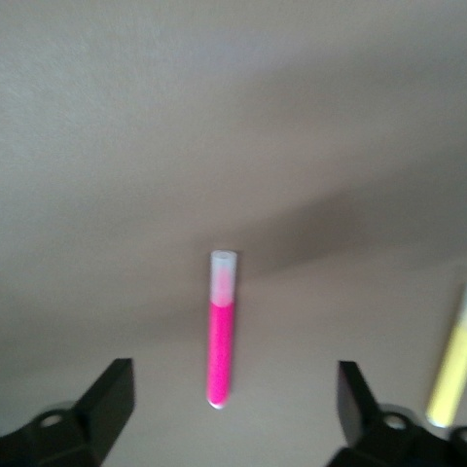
Input: Measure the gap from the fingertips to the yellow pen.
Output: 0.199 m
